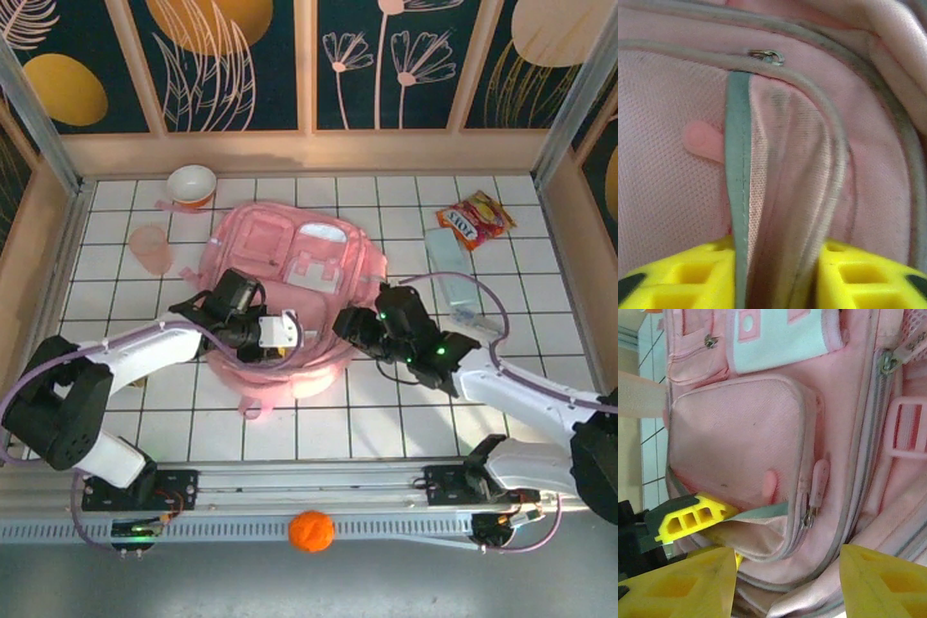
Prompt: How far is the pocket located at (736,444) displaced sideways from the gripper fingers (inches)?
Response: 1.6 to the left

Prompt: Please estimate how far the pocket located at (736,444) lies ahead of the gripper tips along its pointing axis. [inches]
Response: 5.2

